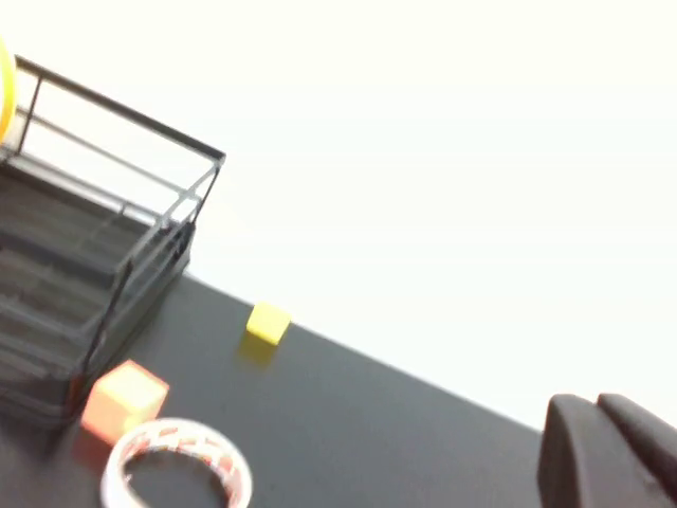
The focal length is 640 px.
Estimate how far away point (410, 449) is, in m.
0.595
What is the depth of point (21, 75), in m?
0.661
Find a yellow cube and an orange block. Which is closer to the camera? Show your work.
Yellow cube: pixel (269, 322), depth ≈ 64.2 cm
Orange block: pixel (125, 399), depth ≈ 43.8 cm
Compare the depths: 43.8 < 64.2
Answer: orange block
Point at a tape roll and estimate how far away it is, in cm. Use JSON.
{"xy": [191, 438], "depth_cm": 46.7}
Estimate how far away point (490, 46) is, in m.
0.594
